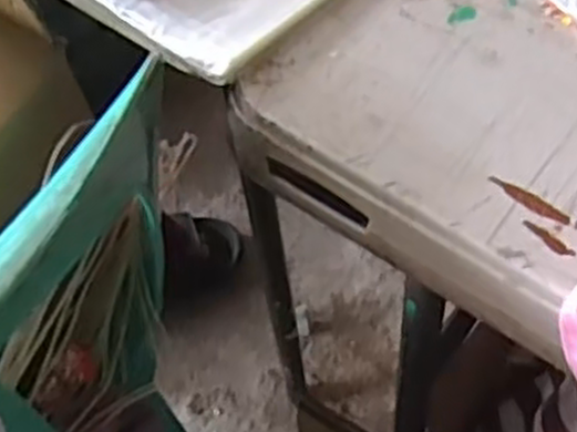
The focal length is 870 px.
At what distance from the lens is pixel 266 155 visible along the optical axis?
38.7cm

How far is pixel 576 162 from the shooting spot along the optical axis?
1.137 feet

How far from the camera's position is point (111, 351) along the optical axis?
25.82 inches

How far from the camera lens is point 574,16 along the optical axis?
385 millimetres

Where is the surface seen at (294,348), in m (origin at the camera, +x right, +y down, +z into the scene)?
(0.009, 0.139, 0.945)

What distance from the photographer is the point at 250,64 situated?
389 mm

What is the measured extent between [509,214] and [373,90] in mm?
85

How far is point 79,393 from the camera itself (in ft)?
2.111

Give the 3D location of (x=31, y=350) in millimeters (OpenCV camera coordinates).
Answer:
(-148, 77, 546)

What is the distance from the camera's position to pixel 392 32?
1.309ft

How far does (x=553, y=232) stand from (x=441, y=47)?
109mm

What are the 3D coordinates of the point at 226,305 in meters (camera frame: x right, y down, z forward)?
(-0.077, 0.115, 1.179)

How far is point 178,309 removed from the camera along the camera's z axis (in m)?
1.167

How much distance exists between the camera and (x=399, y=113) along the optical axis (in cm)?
37.0
